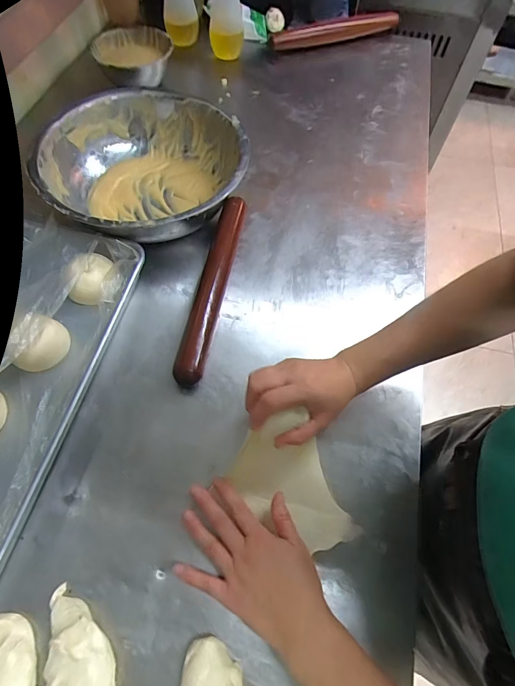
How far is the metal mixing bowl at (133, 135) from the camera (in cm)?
61.1
